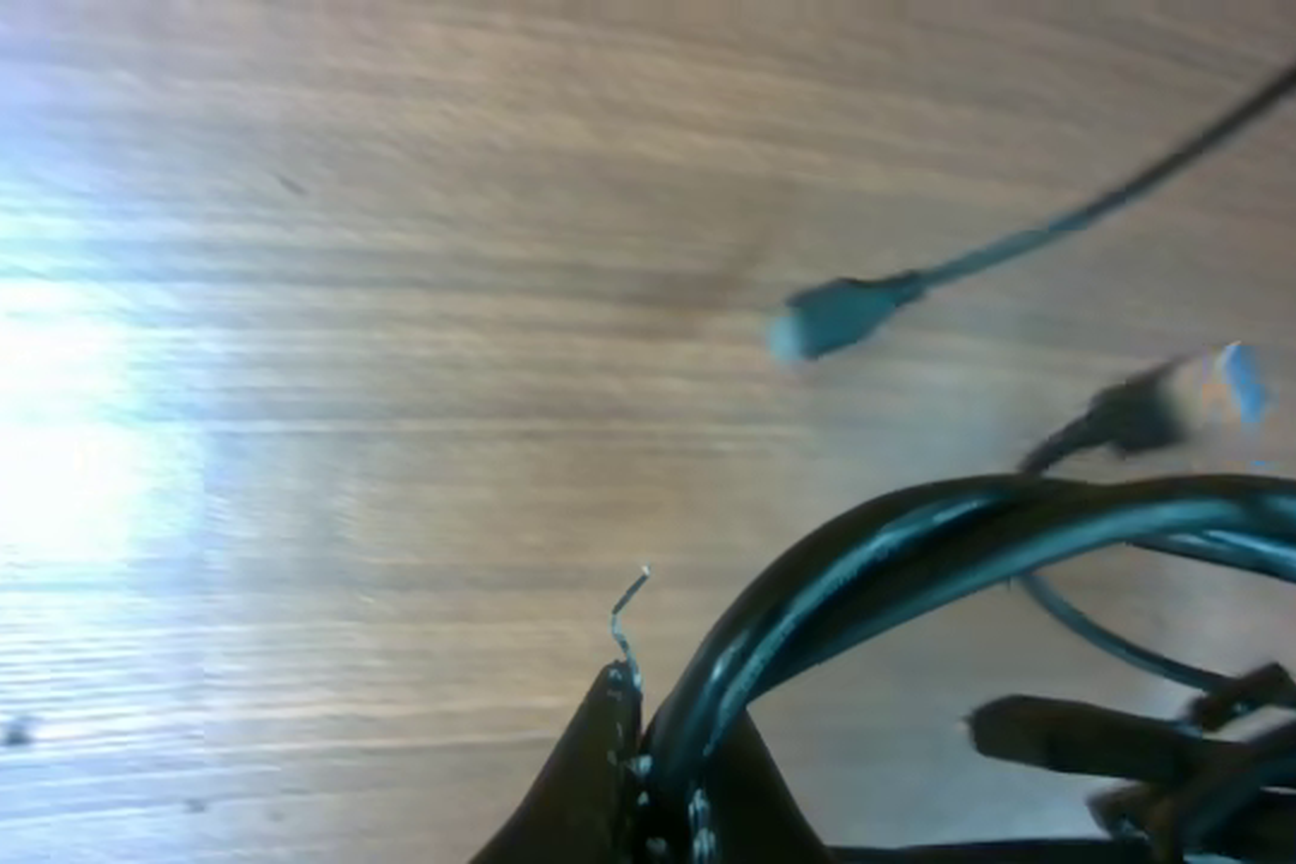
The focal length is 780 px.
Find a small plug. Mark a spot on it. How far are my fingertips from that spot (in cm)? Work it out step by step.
Where the fingertips would meet: at (658, 709), depth ≈ 9.5 cm
Small plug: at (838, 310), depth ≈ 29.7 cm
Forward = object depth − fingertip depth = 29.7 − 9.5 = 20.2 cm
Right of the fingertips ≈ 6.7 cm
Down from the fingertips ≈ -8.1 cm
Total distance = √(forward² + right² + down²) = √(20.2² + 6.7² + (-8.1)²) = 22.8 cm
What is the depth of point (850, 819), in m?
0.298
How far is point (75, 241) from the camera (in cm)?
23.6
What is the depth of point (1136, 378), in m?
0.331
